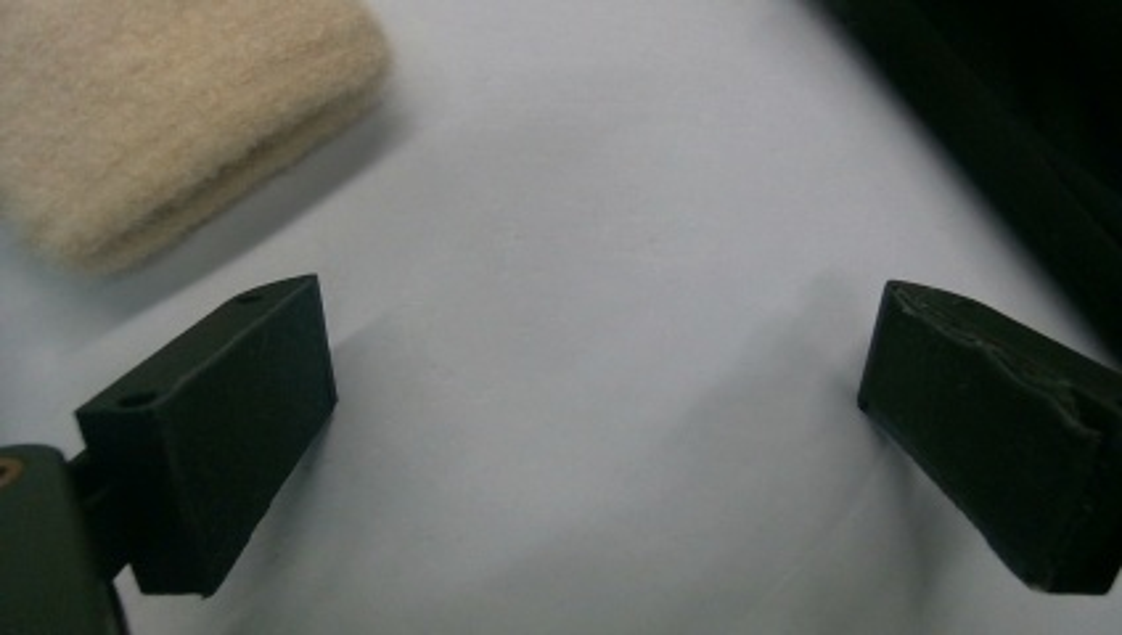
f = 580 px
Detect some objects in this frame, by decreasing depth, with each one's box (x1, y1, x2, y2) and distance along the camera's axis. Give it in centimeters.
- black object: [815, 0, 1122, 357], 12.8 cm
- beige folded towel: [0, 0, 389, 273], 9.5 cm
- black object: [0, 275, 336, 635], 6.6 cm
- black object: [860, 283, 1122, 593], 6.6 cm

